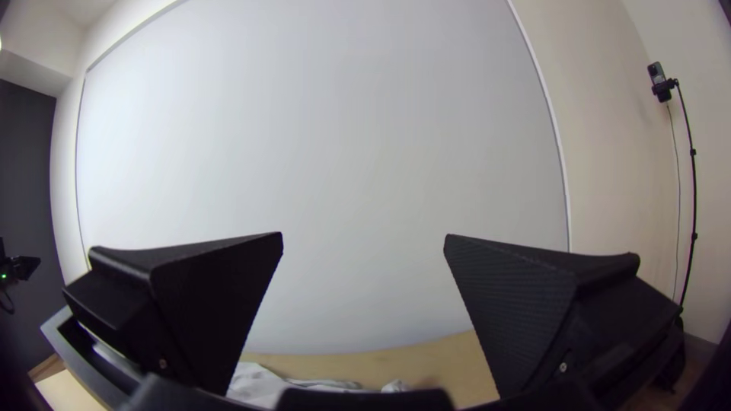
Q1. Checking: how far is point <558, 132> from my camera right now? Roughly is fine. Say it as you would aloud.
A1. Twenty-three inches

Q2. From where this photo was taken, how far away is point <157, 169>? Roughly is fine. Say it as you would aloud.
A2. Twenty-four inches

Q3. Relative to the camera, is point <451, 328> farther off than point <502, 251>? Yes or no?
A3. Yes

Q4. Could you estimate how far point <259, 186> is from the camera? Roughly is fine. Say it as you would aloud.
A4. Twenty-four inches

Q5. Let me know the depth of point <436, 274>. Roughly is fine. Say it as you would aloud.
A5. Twenty-three inches

